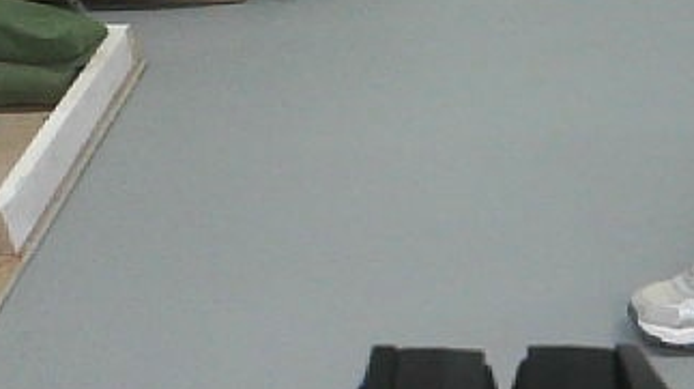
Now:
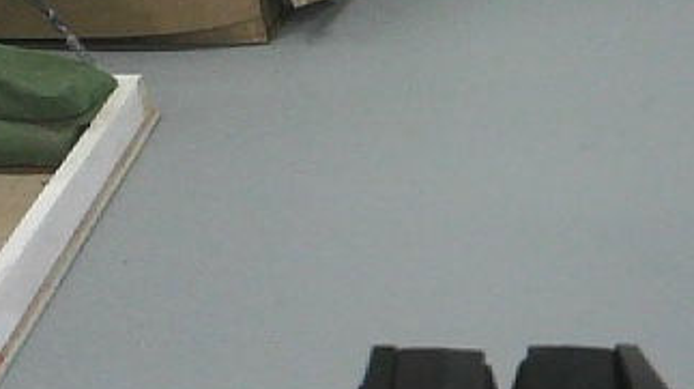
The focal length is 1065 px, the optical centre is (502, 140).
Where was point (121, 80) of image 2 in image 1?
[111, 29]
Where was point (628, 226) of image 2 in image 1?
[570, 143]
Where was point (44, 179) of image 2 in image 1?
[45, 114]
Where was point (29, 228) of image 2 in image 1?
[38, 149]
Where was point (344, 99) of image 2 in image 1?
[315, 47]
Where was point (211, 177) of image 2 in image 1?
[197, 112]
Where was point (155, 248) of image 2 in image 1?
[150, 169]
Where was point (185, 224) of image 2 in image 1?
[176, 150]
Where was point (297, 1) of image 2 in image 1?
out of view
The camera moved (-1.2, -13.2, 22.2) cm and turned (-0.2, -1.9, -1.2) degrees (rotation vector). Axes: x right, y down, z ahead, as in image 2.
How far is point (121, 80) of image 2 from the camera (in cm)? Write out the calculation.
Same point in image 1: (111, 29)
Lens distortion: small
Without the rotation = (111, 29) rotated by (0.2, 1.9, 1.2) degrees = (153, 19)
Disparity in y = 19 - 80 = -61 px
Pixels from centre = 19 - 140 = -121 px
Depth = (focal length · move down - pixels from centre · move ahead) / disparity = (1065 · (-13.2) - (-121) · 22.2) / (-61) = (-14058 - (-2686.2)) / (-61) = -11371.8 / (-61) = 186.4 cm
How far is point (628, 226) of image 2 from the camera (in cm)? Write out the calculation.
Same point in image 1: (570, 143)
Lens distortion: small
Without the rotation = (570, 143) rotated by (0.2, 1.9, 1.2) degrees = (606, 141)
Disparity in y = 141 - 226 = -85 px
Pixels from centre = 141 - 140 = 1 px
Depth = (focal length · move down - pixels from centre · move ahead) / disparity = (1065 · (-13.2) - 1 · 22.2) / (-85) = (-14058 - 22.2) / (-85) = -14080.2 / (-85) = 165.6 cm
